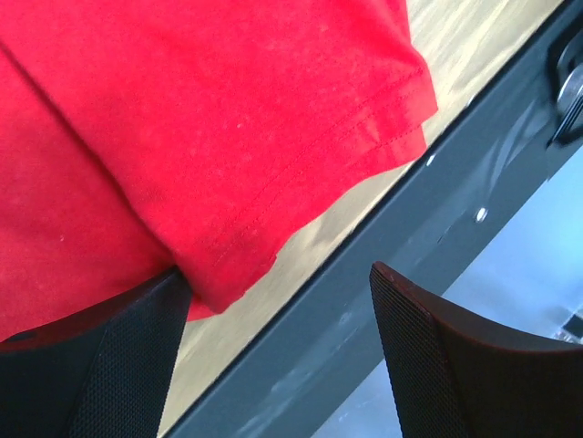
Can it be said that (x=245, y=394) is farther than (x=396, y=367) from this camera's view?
Yes

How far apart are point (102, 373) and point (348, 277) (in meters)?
0.156

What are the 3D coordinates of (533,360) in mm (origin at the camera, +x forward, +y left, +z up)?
(46, -31, -18)

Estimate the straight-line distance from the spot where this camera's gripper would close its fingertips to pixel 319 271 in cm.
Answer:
5.6

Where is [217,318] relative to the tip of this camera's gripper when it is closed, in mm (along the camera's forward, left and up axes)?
(27, 32, -28)

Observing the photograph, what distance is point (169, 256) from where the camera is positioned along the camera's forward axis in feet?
0.476

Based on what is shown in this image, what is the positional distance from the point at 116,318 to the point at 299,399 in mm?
198

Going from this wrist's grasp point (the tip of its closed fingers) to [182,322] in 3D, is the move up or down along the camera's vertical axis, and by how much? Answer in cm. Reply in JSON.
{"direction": "down", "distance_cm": 1.8}

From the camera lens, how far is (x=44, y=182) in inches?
4.64

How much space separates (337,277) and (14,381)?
170 millimetres

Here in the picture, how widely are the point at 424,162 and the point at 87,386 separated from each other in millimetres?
187

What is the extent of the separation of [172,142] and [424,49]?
12.2 cm

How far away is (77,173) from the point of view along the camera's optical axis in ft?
0.400

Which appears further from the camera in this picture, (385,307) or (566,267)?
(566,267)

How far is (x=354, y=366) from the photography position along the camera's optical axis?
26.8cm

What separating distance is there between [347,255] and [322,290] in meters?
0.026

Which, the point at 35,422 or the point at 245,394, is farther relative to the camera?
the point at 245,394

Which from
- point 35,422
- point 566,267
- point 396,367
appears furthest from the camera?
point 566,267

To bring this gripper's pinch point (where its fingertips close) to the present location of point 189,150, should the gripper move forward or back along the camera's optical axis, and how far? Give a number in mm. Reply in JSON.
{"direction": "back", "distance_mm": 18}

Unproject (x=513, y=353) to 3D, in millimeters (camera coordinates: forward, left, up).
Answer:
(50, -31, -19)

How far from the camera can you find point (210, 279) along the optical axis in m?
0.151

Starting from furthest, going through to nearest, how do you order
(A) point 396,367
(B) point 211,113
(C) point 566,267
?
(C) point 566,267, (B) point 211,113, (A) point 396,367

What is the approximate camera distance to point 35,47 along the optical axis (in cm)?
10.1

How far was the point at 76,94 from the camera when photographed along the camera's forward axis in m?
0.110

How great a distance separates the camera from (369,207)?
0.641ft

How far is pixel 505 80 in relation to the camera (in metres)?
0.204

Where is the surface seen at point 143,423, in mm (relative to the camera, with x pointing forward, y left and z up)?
(100, 43, -57)
